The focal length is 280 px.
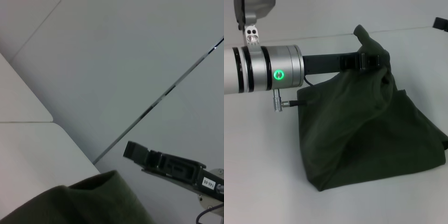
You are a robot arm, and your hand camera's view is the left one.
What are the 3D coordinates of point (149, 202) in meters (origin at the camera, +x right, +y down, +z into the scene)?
(0.094, 0.226, 0.712)

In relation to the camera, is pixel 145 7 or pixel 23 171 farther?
pixel 145 7

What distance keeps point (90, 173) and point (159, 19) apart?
412 millimetres

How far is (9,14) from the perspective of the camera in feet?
2.801

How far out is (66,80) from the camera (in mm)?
795

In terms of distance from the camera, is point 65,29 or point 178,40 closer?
point 178,40

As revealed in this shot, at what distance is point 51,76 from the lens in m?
0.811

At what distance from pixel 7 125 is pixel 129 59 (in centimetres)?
34.4

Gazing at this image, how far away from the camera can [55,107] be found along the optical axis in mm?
804

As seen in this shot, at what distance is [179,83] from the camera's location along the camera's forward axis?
0.690 m

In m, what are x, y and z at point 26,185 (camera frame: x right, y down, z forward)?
(-0.139, 0.120, 0.465)

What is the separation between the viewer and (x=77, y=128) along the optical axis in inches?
30.67

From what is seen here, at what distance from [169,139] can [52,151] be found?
0.927 ft

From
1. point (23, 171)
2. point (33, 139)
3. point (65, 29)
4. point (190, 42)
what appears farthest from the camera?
point (65, 29)

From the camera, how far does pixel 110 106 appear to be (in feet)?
2.458

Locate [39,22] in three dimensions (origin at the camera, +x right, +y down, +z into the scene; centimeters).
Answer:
(-20.6, -25.6, 82.4)

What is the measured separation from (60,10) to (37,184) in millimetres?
514

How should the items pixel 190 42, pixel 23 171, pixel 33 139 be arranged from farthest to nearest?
1. pixel 190 42
2. pixel 33 139
3. pixel 23 171

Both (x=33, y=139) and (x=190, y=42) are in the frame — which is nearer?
(x=33, y=139)

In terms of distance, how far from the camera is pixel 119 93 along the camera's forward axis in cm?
74.1

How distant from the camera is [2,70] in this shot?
2.450 ft

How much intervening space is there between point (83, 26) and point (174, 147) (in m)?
0.403

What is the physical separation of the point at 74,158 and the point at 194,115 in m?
0.300
